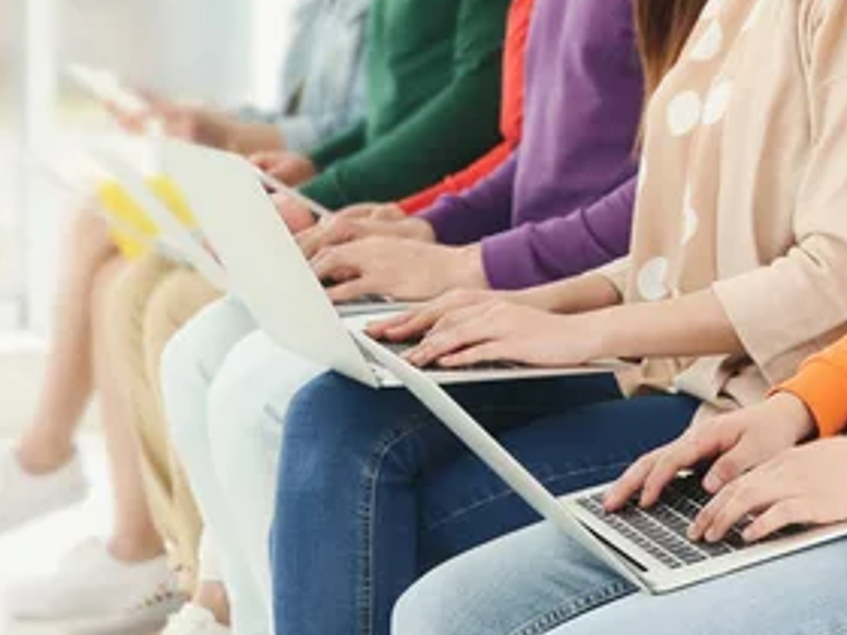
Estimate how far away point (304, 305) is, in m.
3.024
